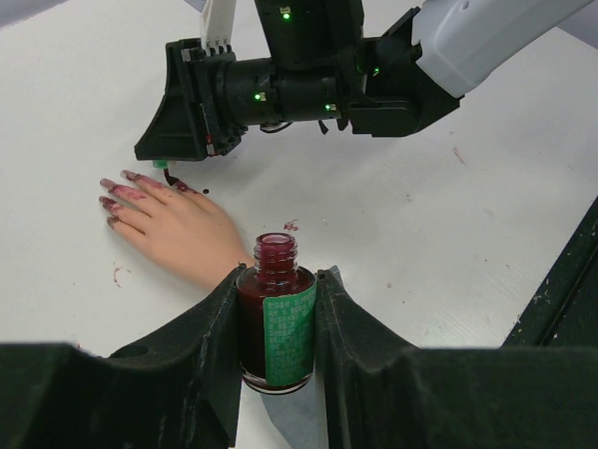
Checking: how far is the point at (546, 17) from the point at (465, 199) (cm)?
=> 23.9 cm
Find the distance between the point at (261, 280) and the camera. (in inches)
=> 4.6 in
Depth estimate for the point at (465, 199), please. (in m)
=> 0.452 m
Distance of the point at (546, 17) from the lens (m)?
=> 0.237 m
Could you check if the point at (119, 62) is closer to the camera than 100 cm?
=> Yes
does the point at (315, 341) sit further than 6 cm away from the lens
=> Yes
